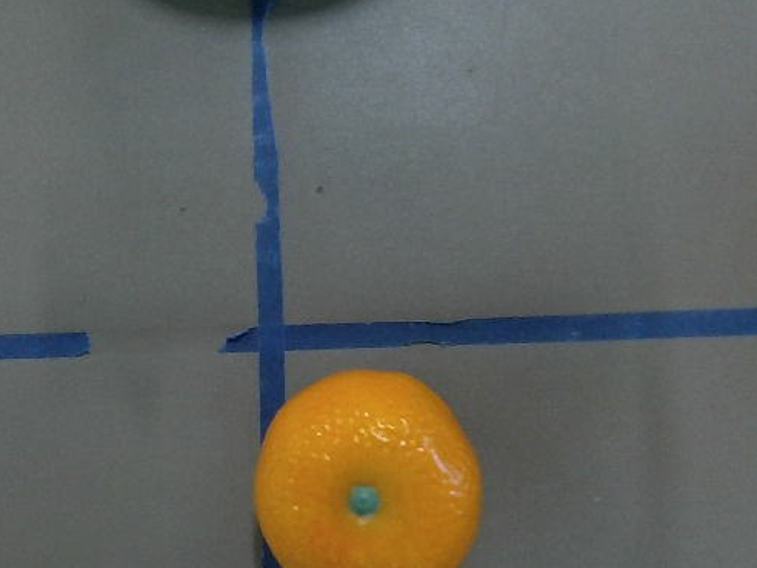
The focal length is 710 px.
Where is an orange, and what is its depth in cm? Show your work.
Position in the image: (370, 471)
Opposite edges: (256, 489), (480, 489)
Size in pixels = 480 − 256 = 224 px
Real size ≈ 6.9 cm
Depth = focal length × real size ÷ size in pixels = 710 × 6.9 ÷ 224 = 21.9 cm
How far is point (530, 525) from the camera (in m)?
0.258
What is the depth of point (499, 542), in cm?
25.8
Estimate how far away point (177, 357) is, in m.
0.277
